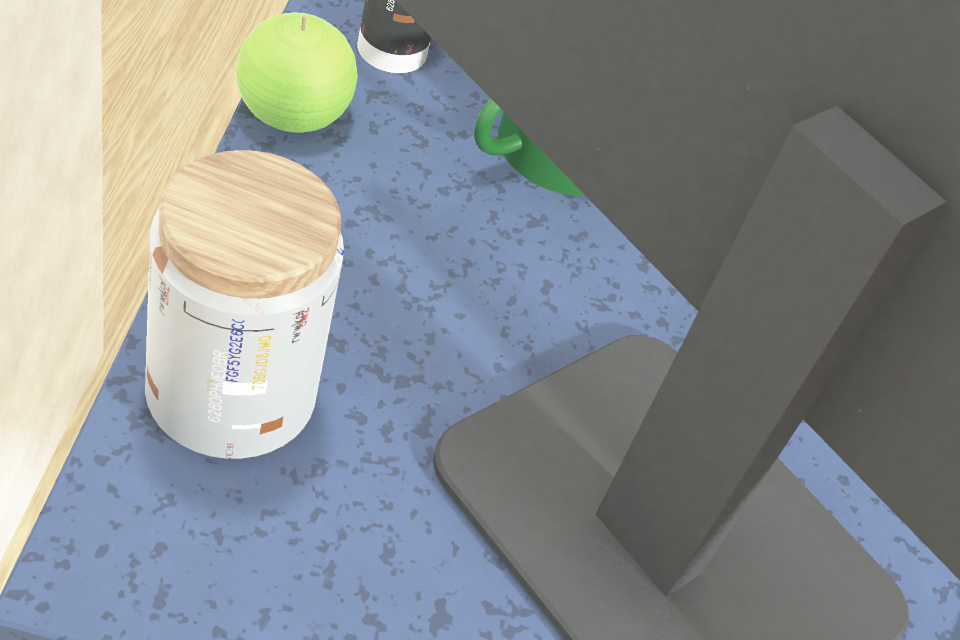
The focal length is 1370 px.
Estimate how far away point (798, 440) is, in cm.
77.2
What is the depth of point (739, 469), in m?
0.595
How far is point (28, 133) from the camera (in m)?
1.170
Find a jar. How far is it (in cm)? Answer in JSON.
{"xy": [240, 301], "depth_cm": 59.5}
